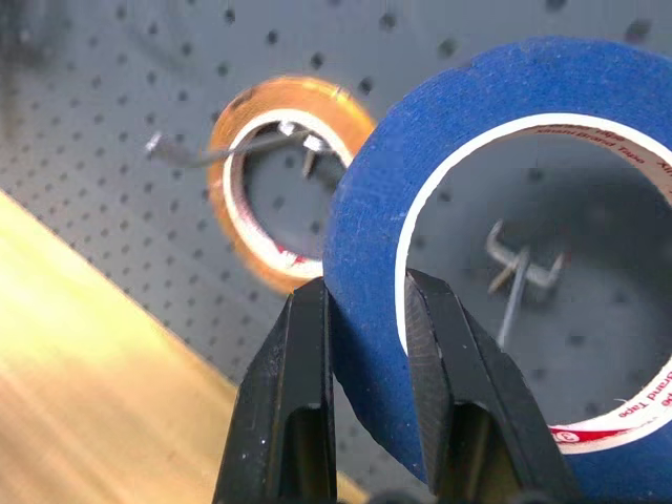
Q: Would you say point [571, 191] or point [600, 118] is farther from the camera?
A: point [571, 191]
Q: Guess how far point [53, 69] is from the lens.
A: about 25.5cm
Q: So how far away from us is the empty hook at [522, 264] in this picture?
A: about 15.0cm
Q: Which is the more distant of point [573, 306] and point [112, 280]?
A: point [112, 280]
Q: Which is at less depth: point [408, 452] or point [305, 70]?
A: point [408, 452]
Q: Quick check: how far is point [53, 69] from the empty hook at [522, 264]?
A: about 29.1cm
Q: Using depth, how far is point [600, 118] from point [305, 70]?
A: about 11.3cm
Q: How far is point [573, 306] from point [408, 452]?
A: about 9.9cm
